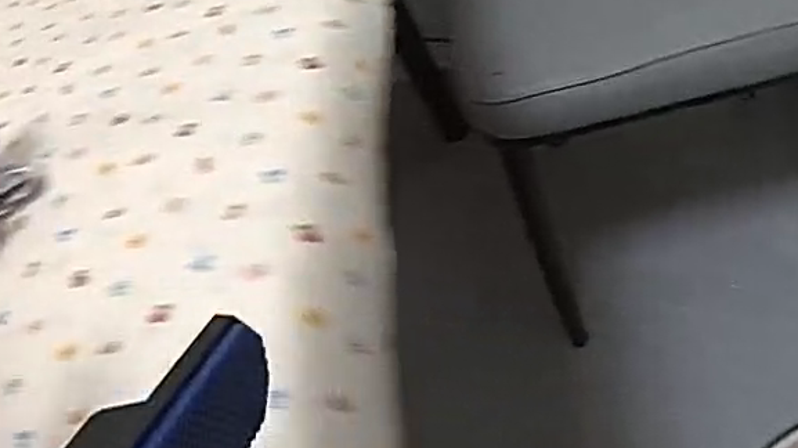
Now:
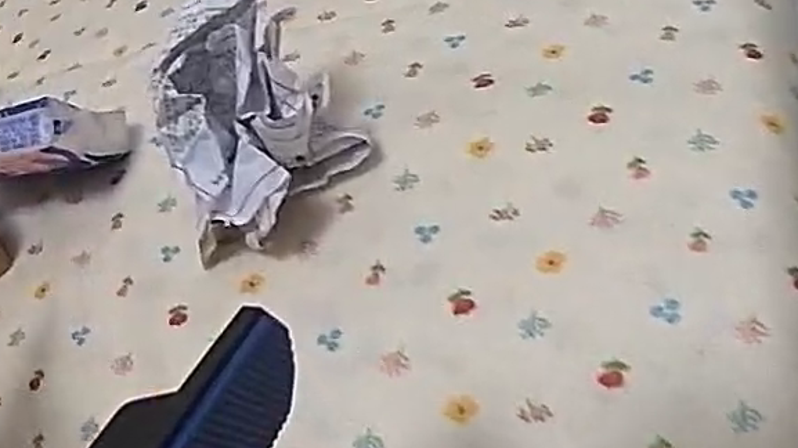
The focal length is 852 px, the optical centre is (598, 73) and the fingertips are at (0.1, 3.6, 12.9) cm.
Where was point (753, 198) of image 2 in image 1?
[280, 176]
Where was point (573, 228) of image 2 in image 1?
[155, 215]
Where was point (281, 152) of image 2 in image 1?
out of view
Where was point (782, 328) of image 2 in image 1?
[282, 269]
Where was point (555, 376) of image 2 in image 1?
[126, 320]
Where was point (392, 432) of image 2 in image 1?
[27, 374]
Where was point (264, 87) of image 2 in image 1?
out of view
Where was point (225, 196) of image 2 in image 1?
out of view
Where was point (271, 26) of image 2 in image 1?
out of view
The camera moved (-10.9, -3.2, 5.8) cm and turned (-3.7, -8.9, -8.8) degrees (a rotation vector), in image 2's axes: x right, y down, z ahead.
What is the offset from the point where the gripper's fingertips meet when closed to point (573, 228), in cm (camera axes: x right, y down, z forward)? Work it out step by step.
Same point in image 1: (155, 215)
Lens distortion: too large to triangulate
Estimated depth ~ 22.8 cm
Right of the camera = (x - centre x) * depth / focal length = (573 - 598) * 22.8 / 852 = -0.7 cm
Down from the camera = (y - centre y) * depth / focal length = (228 - 73) * 22.8 / 852 = 4.1 cm
Offset = (right, down, depth) - fingertips = (-0.7, 4.1, 22.8) - (0.1, 3.6, 12.9) = (-0.8, 0.5, 9.9) cm
Would the fingertips close on that exact spot? no
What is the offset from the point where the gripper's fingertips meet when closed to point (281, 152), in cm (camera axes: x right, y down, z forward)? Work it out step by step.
Same point in image 1: out of view, so can't triangulate
Estimated depth ~ 23.2 cm
Right of the camera ~ -9.1 cm
Down from the camera ~ 2.3 cm
Offset = (right, down, depth) - fingertips = (-9.1, 2.3, 23.2) - (0.1, 3.6, 12.9) = (-9.2, -1.3, 10.3) cm
Would the fingertips close on that exact spot? no
